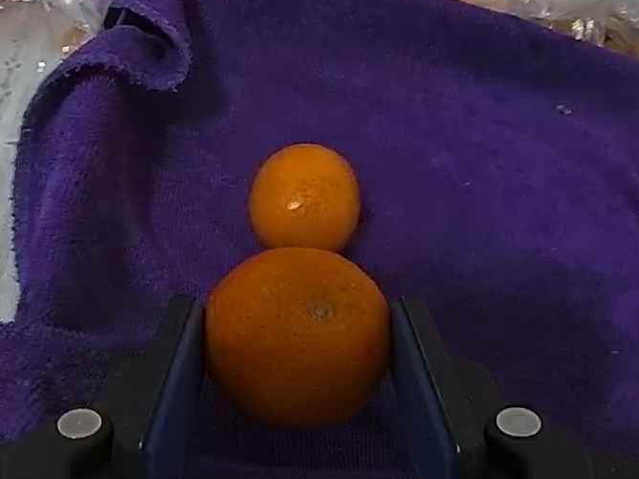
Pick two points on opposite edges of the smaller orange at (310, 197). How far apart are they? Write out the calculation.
Actual span ≈ 3.1 cm
Edges: (250, 195), (360, 200)
Span in pixels = sqrt((360 - 250)^2 + (200 - 195)^2) = 110 px
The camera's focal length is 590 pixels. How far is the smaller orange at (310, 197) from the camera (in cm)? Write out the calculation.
Depth = focal length * actual span / span in pixels = 590 * 3.1 / 110 = 16.6 cm
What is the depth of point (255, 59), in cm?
23.6
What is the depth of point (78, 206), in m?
0.13
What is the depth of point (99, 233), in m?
0.14
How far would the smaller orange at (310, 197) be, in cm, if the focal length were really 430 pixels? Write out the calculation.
Depth = focal length * actual span / span in pixels = 430 * 3.1 / 110 = 12.1 cm
